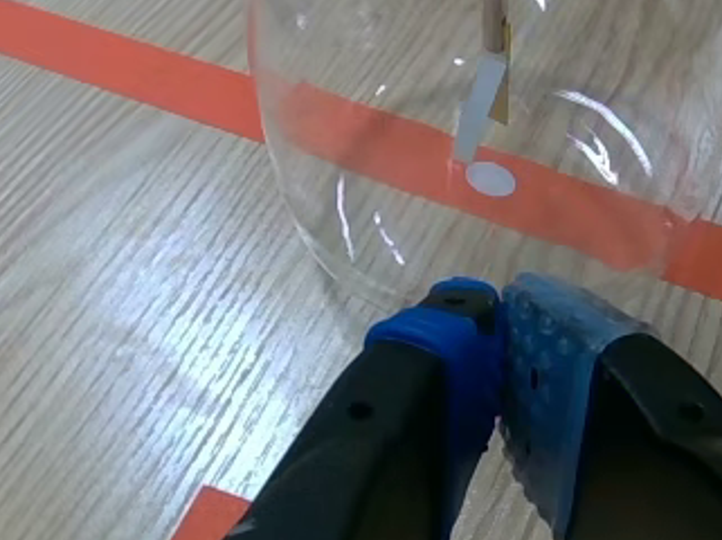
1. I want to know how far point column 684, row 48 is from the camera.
231mm
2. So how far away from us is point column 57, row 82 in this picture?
251mm
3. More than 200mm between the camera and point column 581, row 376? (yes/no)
No
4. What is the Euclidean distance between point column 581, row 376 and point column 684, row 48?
150mm
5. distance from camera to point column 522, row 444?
135mm
